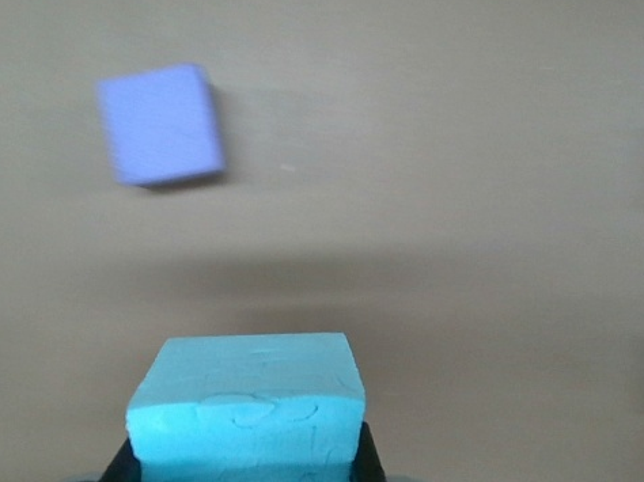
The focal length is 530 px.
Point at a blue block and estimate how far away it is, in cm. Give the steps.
Location: (159, 117)
Endpoints: (149, 72), (171, 181)
Size in pixels = sqrt((171 - 149)^2 + (181 - 72)^2) = 111 px
Physical size: about 6.0 cm
Depth = focal length * physical size / size in pixels = 530 * 6.0 / 111 = 28.6 cm
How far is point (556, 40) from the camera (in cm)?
35.5
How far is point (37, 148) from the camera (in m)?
0.346
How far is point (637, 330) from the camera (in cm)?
38.8
